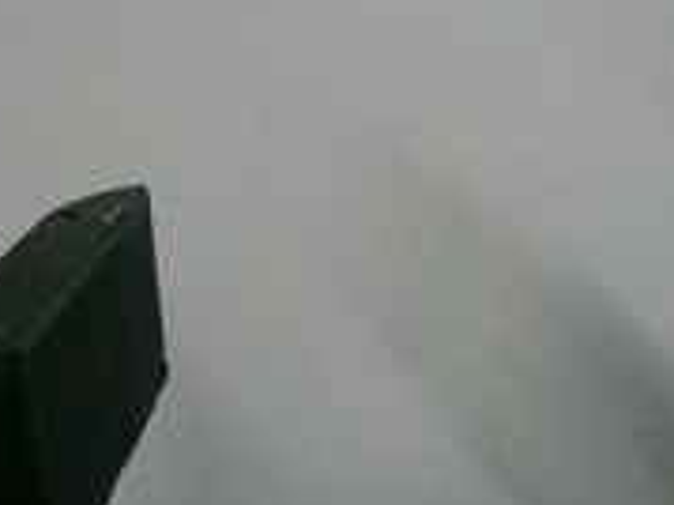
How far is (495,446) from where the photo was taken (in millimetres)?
128

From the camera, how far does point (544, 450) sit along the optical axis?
12.6 centimetres

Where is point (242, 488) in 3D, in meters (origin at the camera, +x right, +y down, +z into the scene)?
(-0.016, 0.040, 0.138)

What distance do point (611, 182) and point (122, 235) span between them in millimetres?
86

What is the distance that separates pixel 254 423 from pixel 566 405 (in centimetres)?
5.3

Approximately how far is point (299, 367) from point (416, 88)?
0.058 m

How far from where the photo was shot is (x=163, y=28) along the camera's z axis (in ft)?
0.610

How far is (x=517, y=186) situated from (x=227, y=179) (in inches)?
2.26

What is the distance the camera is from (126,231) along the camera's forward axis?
0.305ft

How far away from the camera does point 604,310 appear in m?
0.131

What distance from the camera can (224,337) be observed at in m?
0.151

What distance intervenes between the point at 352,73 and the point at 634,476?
93 millimetres

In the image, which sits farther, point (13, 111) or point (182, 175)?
point (13, 111)

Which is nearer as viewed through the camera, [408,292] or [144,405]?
[144,405]

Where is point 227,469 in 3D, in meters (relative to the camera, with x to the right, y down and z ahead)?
(-0.018, 0.037, 0.141)

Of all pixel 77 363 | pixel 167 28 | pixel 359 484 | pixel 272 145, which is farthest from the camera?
pixel 167 28

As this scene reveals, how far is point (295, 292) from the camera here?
150 millimetres

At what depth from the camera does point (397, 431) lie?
5.27 inches

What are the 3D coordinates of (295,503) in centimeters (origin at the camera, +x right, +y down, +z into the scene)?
(-0.7, 4.1, 13.5)

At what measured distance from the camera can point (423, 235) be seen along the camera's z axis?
0.146 metres

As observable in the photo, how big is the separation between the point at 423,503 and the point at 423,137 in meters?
0.066

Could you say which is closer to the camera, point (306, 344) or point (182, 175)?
point (306, 344)

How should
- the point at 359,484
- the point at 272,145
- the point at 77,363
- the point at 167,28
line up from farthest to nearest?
1. the point at 167,28
2. the point at 272,145
3. the point at 359,484
4. the point at 77,363
